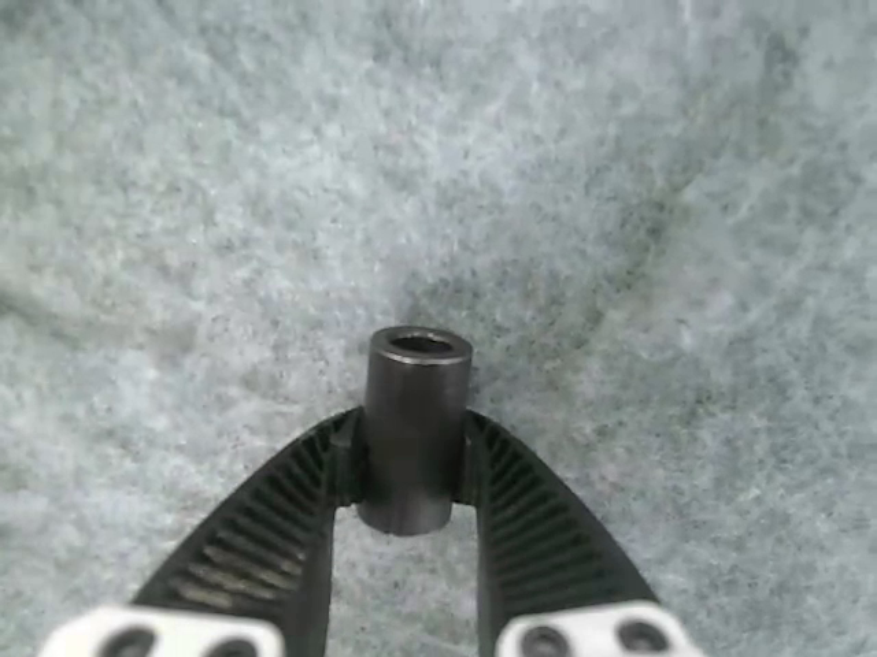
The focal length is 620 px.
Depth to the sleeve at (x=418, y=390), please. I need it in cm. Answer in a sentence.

The camera sees the sleeve at (x=418, y=390) at a depth of 11 centimeters.

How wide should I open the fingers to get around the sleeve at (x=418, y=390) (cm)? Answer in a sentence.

The sleeve at (x=418, y=390) is approximately 2 centimeters in width.

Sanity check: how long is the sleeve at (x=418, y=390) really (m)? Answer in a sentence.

A ruler laid along the sleeve at (x=418, y=390) would read about 0.04 meters.

